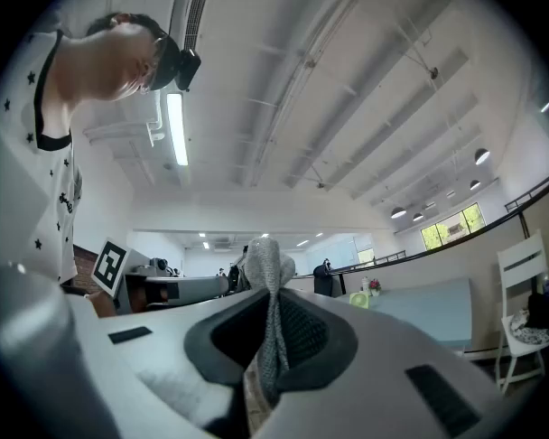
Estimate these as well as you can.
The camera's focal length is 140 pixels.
Operator: Quick check: how far is the spot at (213, 154) from the spot at (340, 178) in feet? Format: JSON
Robot: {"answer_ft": 11.8}
Operator: Quick check: how far is the crumpled grey knit cloth near (267, 269) from the spot at (267, 159) in feet? Format: JSON
Robot: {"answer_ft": 9.3}
Operator: Quick check: how far is the spot at (315, 163) from the spot at (222, 216) in feet? Format: JSON
Robot: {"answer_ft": 8.8}
Operator: Quick check: how far is the spot at (211, 174) from the spot at (358, 192) in feet? Format: JSON
Robot: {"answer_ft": 16.7}
